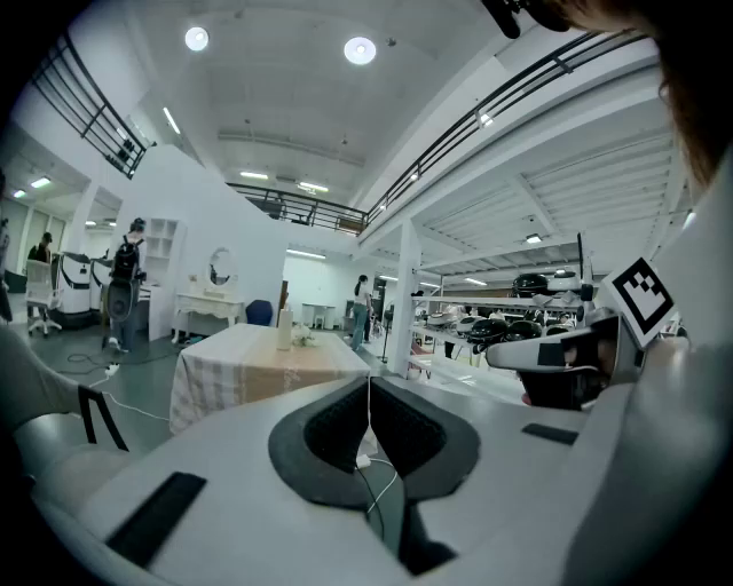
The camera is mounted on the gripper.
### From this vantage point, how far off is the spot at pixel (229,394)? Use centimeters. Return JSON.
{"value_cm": 44}

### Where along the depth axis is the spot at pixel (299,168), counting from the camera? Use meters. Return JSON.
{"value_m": 5.84}

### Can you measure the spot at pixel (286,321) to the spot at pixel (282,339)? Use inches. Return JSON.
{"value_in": 3}

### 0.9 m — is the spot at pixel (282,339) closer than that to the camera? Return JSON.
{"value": true}

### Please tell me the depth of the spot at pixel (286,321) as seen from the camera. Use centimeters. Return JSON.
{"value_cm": 71}

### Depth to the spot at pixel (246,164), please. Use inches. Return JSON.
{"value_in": 204}

